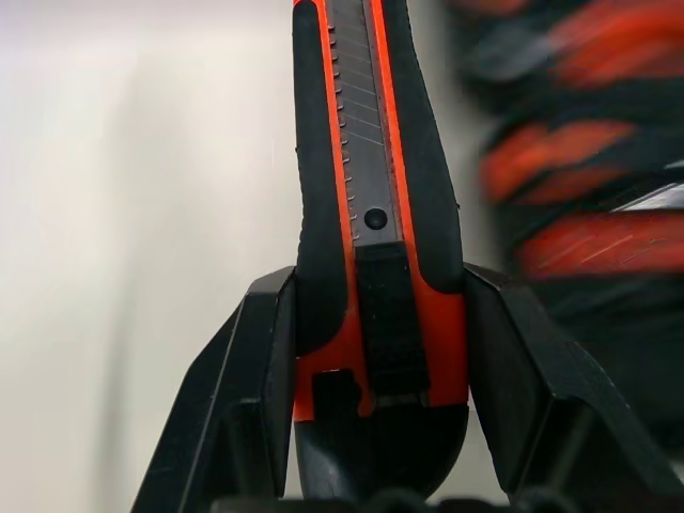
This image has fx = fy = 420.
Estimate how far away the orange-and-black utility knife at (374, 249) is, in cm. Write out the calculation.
Physical size ≈ 3.5 cm
Edges: (299, 249), (460, 249)
Size in pixels = 460 - 299 = 161 px
Distance from the camera = focal length * physical size / size in pixels = 420 * 3.5 / 161 = 9.1 cm
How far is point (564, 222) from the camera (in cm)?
15.4
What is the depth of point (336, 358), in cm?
8.8
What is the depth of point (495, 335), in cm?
7.4
